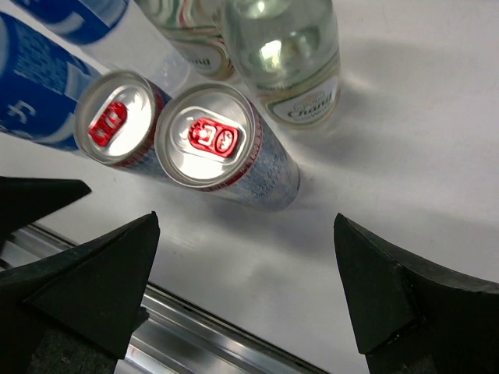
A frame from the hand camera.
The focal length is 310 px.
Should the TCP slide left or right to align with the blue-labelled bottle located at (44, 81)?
Left.

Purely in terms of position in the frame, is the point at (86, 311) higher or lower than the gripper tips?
Lower.

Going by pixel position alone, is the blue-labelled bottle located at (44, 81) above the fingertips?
Yes.

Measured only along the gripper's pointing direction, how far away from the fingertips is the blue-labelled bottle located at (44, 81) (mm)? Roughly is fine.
68 millimetres.

